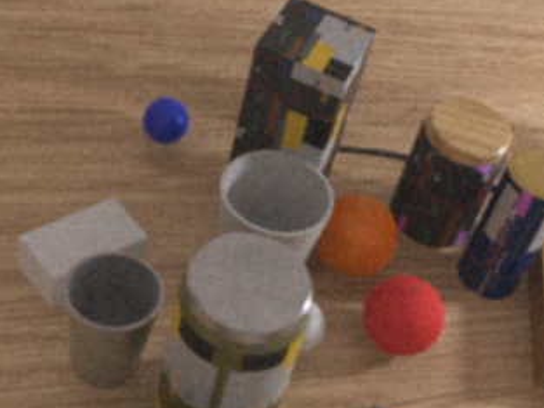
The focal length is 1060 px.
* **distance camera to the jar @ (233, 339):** 63 cm
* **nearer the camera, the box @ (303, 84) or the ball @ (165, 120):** the box
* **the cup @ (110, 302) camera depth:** 76 cm
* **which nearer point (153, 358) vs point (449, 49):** point (153, 358)
